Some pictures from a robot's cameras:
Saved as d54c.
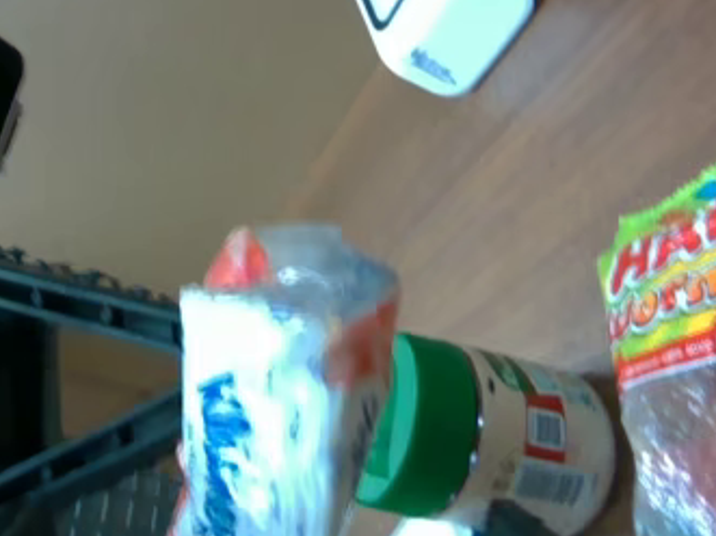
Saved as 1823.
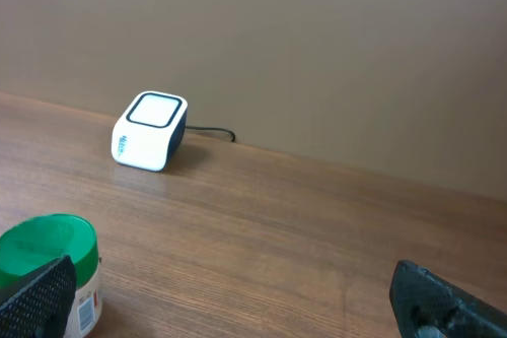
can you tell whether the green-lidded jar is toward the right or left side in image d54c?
Right
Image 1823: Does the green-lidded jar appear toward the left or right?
Left
